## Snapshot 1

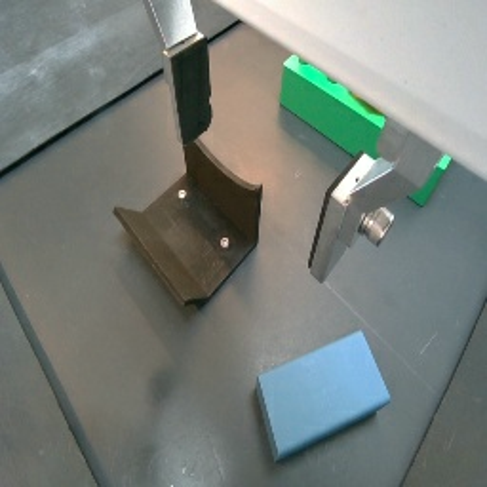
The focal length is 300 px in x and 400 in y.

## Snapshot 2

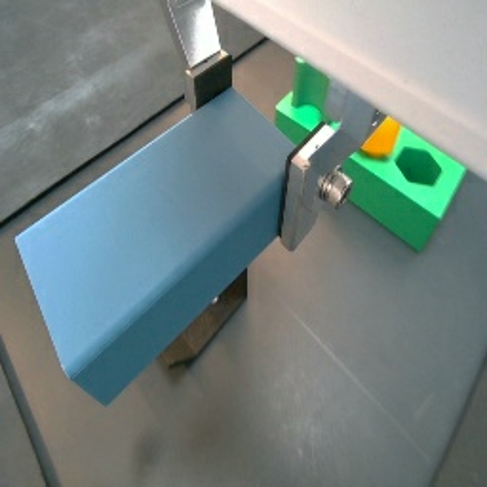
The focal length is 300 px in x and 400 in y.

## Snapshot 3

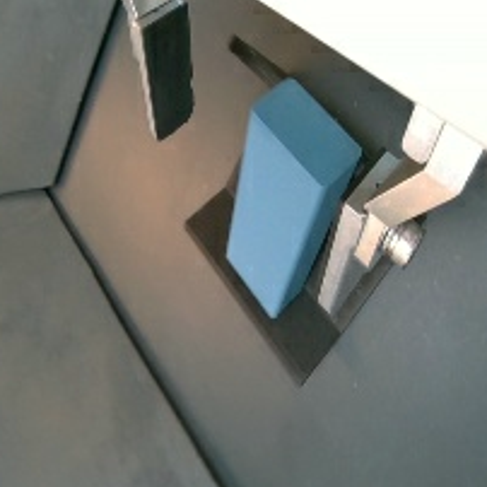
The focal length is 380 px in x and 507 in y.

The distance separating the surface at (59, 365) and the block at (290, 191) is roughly 0.268 metres.
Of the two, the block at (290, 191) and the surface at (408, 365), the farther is the surface at (408, 365).
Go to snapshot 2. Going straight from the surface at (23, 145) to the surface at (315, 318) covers 0.421 metres.
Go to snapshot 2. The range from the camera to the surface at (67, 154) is 0.428 metres.
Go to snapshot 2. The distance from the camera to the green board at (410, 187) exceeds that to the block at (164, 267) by 0.232 metres.
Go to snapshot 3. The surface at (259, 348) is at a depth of 0.295 metres.
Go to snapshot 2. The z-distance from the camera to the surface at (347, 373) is 0.296 metres.
